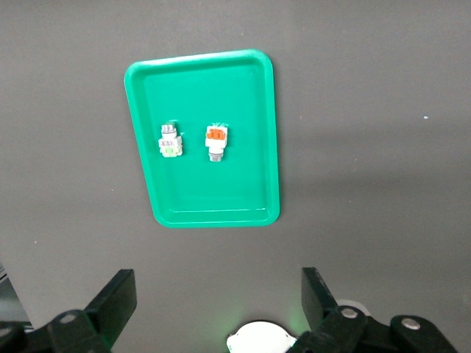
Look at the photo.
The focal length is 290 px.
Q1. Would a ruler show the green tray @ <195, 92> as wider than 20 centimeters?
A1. Yes

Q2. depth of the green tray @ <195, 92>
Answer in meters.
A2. 0.527 meters

